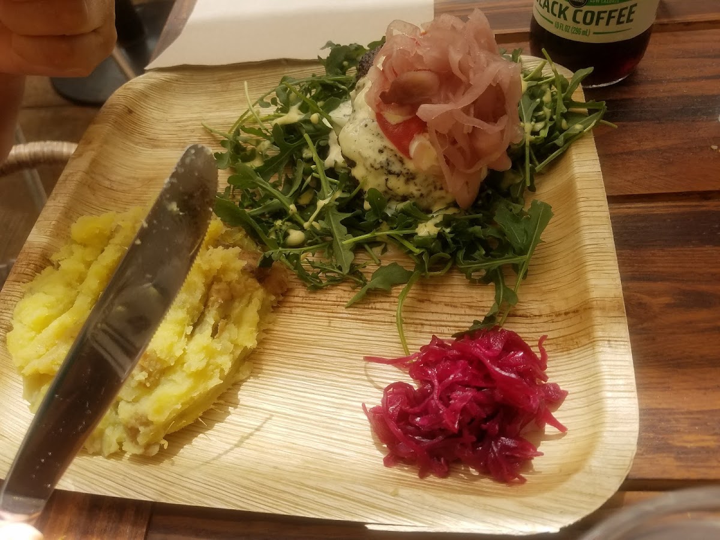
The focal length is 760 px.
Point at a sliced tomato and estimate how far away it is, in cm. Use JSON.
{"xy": [402, 132], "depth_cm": 34.4}
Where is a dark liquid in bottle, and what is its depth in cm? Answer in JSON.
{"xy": [590, 54], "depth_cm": 38.0}
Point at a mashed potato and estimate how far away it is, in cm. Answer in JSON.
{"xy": [177, 342], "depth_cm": 30.5}
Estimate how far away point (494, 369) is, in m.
0.291
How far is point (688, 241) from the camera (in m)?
0.329
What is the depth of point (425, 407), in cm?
29.1
